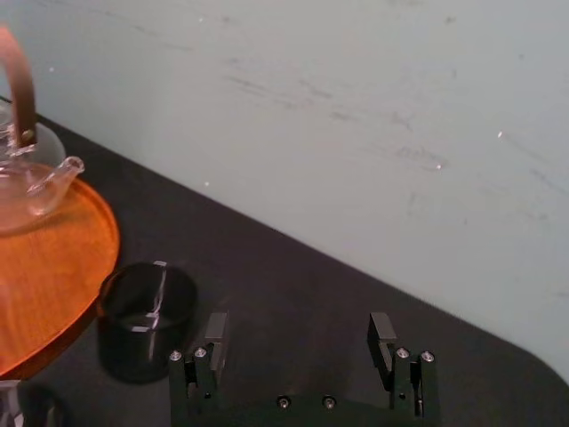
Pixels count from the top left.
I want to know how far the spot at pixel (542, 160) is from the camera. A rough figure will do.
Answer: 333 mm.
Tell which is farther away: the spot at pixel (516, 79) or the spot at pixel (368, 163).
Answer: The spot at pixel (368, 163).
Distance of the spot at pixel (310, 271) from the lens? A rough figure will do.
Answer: 413 mm.
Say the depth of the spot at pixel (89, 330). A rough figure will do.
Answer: 269 mm.
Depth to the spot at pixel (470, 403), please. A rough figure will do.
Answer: 314 mm.
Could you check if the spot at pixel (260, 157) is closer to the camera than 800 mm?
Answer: Yes.
